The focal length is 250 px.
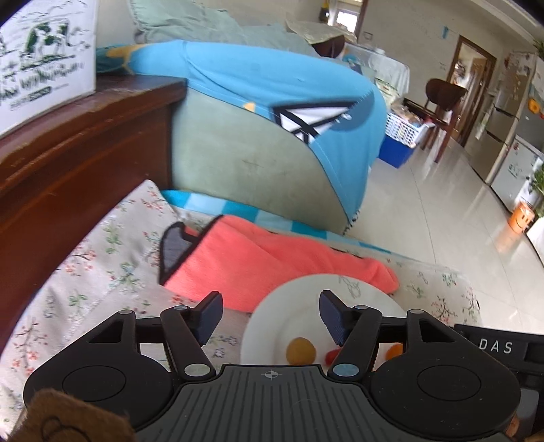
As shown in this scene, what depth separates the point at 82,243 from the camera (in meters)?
0.231

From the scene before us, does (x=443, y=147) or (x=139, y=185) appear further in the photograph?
(x=443, y=147)

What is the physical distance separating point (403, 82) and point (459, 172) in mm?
1111

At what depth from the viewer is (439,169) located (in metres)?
1.880

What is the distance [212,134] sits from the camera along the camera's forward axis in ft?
1.175

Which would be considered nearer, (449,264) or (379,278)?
(379,278)

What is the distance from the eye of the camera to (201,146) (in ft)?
1.231

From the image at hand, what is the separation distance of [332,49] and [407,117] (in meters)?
0.793

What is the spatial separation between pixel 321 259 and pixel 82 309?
287 millimetres

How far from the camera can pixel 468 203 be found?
5.004 ft

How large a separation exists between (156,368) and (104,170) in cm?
28.0

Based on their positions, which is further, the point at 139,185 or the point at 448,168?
the point at 448,168

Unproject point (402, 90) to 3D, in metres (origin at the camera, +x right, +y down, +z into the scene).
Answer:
(1.160, -1.296, 1.793)

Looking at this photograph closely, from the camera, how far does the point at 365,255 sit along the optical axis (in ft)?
1.177

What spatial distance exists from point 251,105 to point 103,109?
19.1 centimetres

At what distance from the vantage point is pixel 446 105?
1690mm

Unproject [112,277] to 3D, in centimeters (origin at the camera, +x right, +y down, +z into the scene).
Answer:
(-18.2, 4.7, 24.4)

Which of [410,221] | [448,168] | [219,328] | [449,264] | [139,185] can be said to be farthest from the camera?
[448,168]

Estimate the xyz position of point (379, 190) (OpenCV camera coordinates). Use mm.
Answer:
(572, -243, 1265)

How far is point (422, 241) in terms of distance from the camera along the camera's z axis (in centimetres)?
100.0

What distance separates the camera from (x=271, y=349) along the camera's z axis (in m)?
0.221

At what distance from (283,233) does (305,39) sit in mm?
1668

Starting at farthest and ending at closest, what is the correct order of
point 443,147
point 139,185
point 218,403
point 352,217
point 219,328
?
point 443,147 → point 352,217 → point 139,185 → point 219,328 → point 218,403
